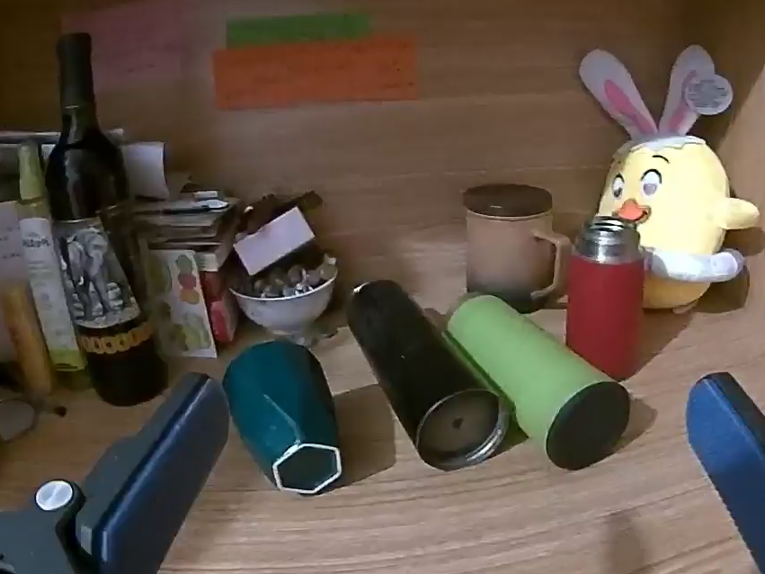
Width of the black tumbler seen at (450, 412) please. [meters] Answer: I'd estimate 0.058 meters.
Now find how far the wine bottle seen at (86, 181) is from the black tumbler seen at (450, 412). [meters] Answer: 0.306 meters
Which is further into the scene, the green tumbler seen at (571, 408) or the red flask? Answer: Looks like the red flask.
